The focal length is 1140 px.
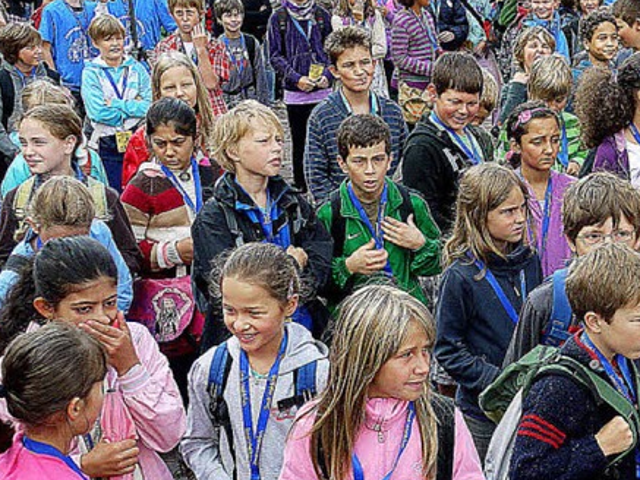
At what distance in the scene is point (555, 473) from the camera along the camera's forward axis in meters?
3.49

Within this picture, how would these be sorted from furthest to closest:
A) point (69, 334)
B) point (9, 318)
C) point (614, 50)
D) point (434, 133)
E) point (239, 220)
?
point (614, 50) > point (434, 133) > point (239, 220) > point (9, 318) > point (69, 334)

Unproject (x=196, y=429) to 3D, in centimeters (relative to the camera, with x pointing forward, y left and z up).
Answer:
(403, 43, -66)

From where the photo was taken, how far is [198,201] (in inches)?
234

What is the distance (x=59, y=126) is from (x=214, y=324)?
1.41 meters

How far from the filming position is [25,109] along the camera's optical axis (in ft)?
22.8

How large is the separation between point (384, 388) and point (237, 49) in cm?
674

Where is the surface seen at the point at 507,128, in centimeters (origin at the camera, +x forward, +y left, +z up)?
(572, -95, 56)

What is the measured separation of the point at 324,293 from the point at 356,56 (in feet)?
6.32

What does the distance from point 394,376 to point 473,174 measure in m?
1.46

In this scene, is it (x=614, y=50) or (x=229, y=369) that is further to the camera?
(x=614, y=50)

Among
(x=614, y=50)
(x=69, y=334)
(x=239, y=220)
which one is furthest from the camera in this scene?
(x=614, y=50)

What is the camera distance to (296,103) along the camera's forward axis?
972cm

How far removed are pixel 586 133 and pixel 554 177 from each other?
1.81 ft

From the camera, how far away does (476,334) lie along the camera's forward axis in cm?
459

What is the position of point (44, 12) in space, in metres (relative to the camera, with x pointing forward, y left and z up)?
(10.56, 2.54, 2.10)

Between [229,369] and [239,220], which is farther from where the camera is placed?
[239,220]

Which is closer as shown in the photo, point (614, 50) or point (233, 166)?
point (233, 166)

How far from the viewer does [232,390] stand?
395cm

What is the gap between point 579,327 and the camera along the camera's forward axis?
4046 millimetres

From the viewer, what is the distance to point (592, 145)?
5982 mm

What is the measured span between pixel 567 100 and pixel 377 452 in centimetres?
417

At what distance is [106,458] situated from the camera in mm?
3625
